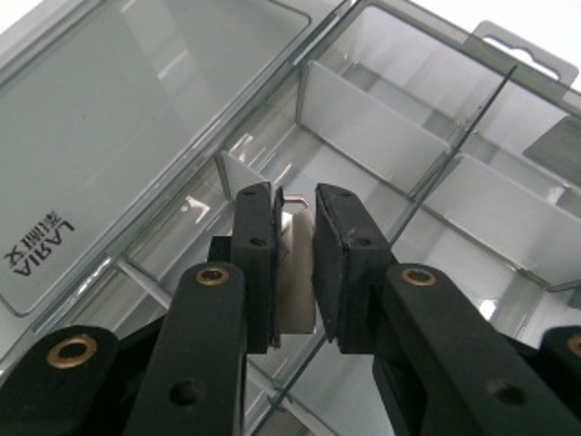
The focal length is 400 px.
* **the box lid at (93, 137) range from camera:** 17 centimetres.
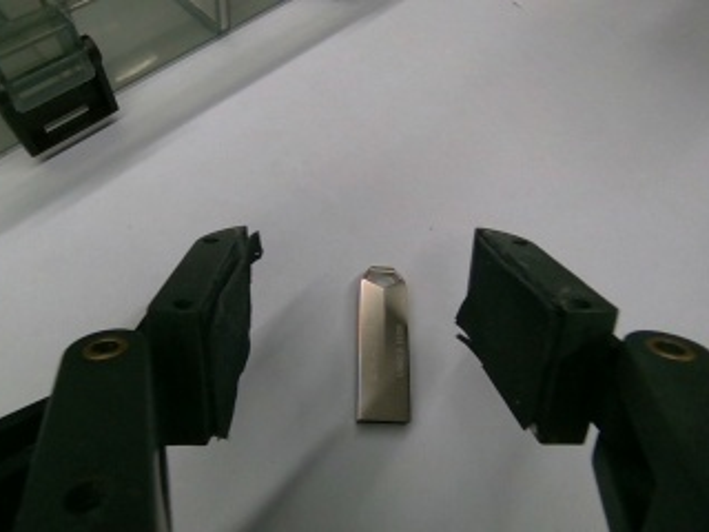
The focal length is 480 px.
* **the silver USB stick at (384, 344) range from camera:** 12 centimetres.
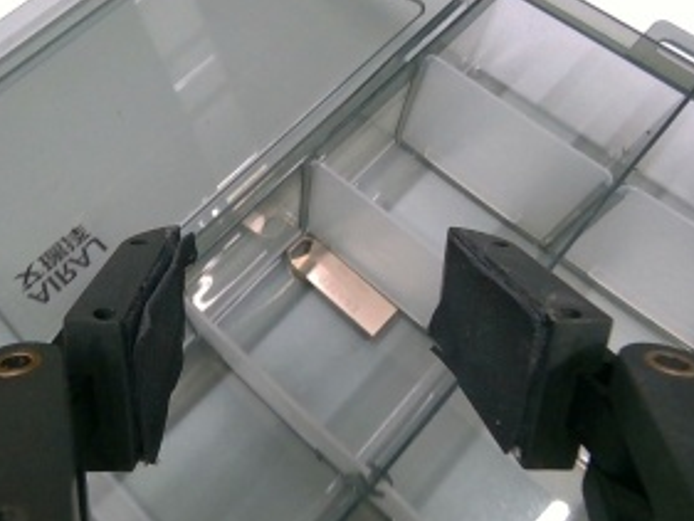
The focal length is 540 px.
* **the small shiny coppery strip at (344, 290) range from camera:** 17 centimetres.
